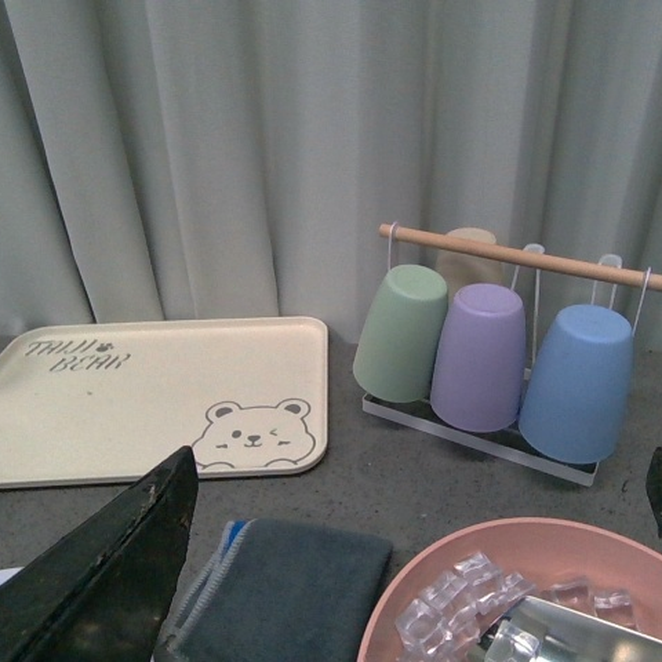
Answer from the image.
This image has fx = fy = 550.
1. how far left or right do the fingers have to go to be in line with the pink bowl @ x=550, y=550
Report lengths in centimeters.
Looks like 10.0 cm to the right.
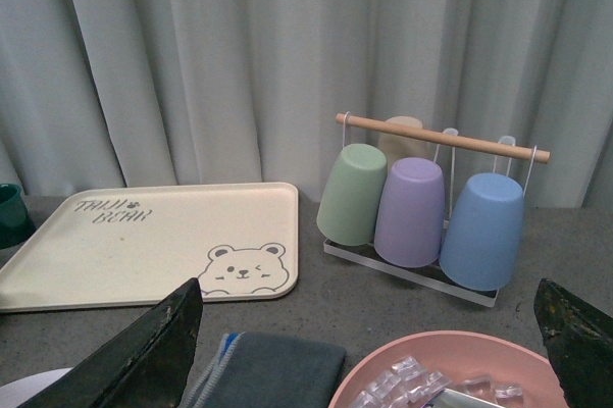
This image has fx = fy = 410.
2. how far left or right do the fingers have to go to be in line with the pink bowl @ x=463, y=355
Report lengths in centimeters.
Looks like 10.0 cm to the right.
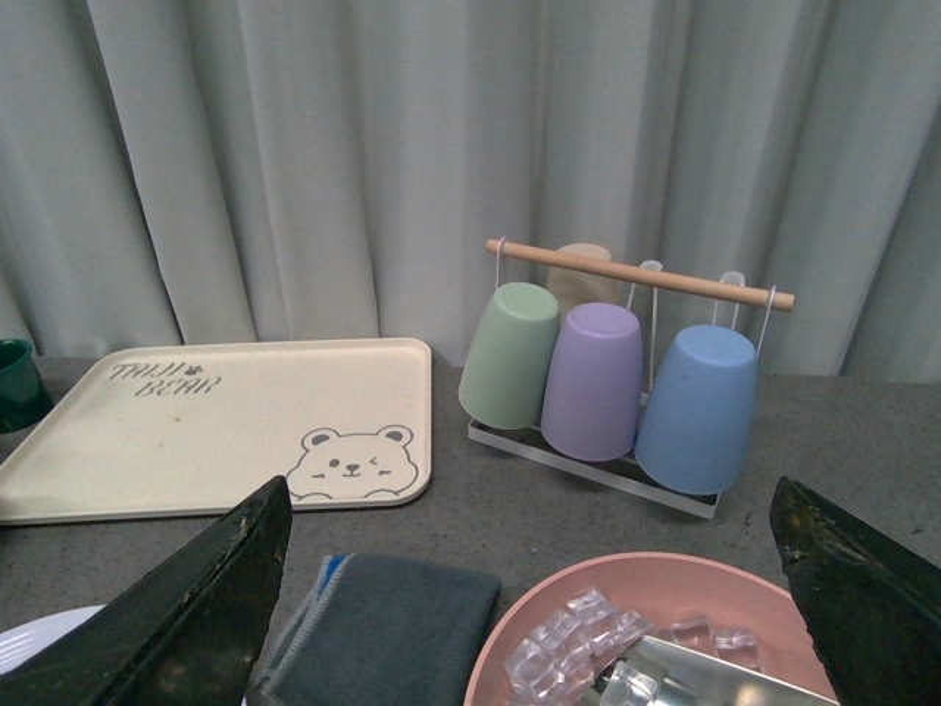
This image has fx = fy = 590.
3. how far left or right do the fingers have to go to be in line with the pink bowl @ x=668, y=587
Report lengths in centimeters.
Looks like 10.0 cm to the right.
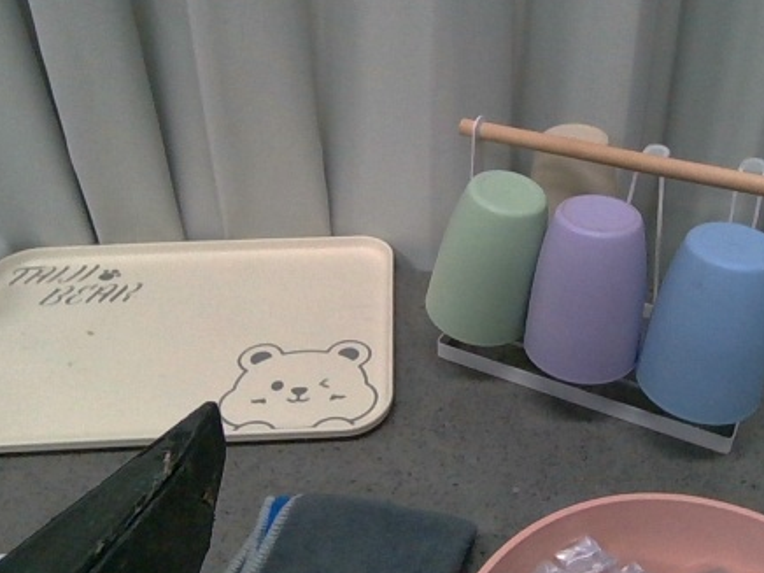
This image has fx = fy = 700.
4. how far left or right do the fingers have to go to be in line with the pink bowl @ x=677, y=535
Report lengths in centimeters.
Looks like 10.1 cm to the right.
